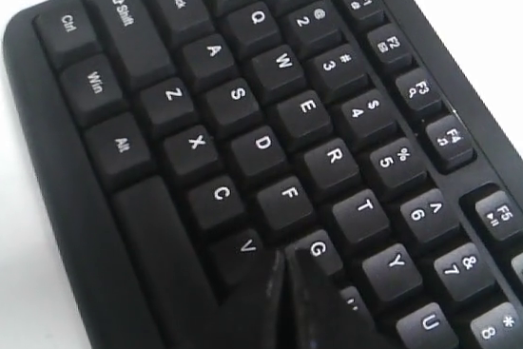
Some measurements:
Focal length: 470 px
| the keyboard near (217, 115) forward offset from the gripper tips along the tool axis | 4.9 centimetres |
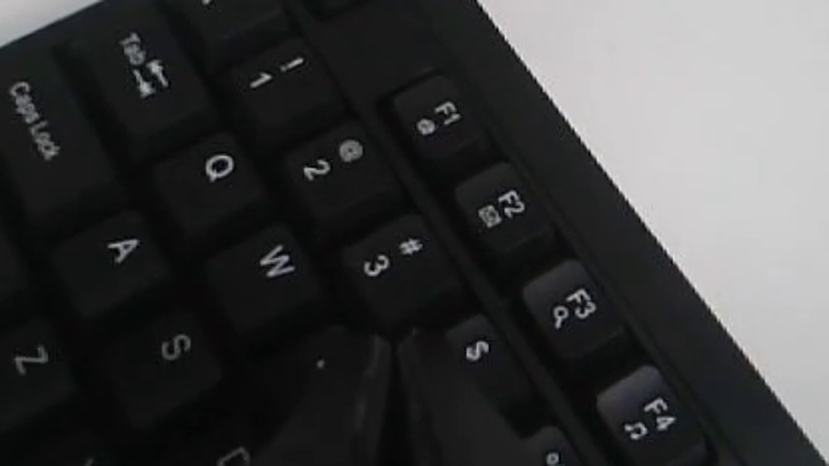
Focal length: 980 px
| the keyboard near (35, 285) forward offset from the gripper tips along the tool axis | 3.6 centimetres |
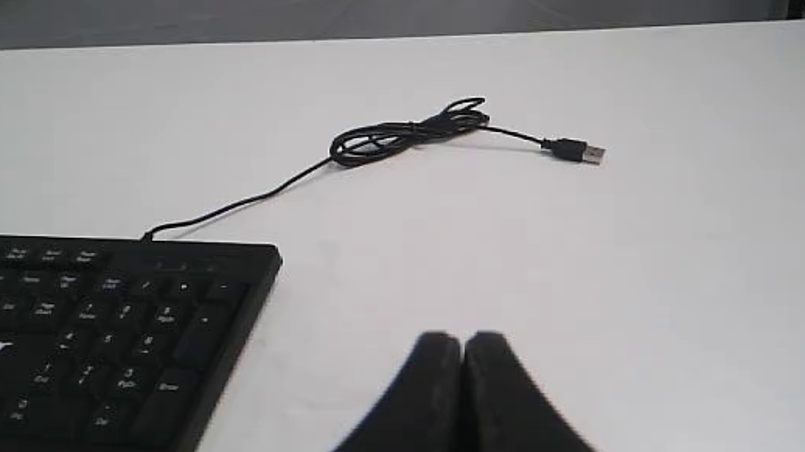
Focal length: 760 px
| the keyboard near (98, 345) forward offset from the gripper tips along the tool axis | 20.6 centimetres |
